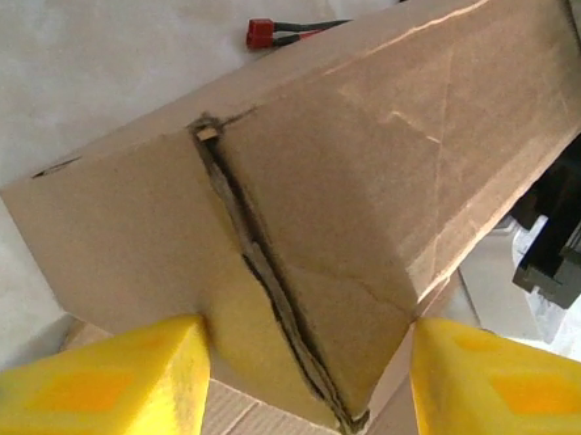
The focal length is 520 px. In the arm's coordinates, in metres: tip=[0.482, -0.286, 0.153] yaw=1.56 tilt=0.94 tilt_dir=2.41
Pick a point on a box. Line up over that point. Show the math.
Box: at (295, 202)
Spot straight below the gripper: (310, 341)
Gap right in the image ≈ -0.014 m
Gap up in the image ≈ 0.024 m
Image right, in the arm's axes = (cos(yaw), sin(yaw)) = (cos(1.56), sin(1.56)) = (0.011, 1.000)
Image up, in the arm's axes = (-sin(yaw), cos(yaw)) = (-1.000, 0.011)
Move = gap right × image right + gap up × image up = -0.014 × (0.011, 1.000) + 0.024 × (-1.000, 0.011) = (-0.024, -0.014) m
Target = tip + move = (0.482, -0.286) + (-0.024, -0.014) = (0.458, -0.300) m
Distance to move = √((-0.024)² + (-0.014)²) = 0.028 m
Already lined up (within 0.02 m)? 0.028 ≥ 0.02, so no
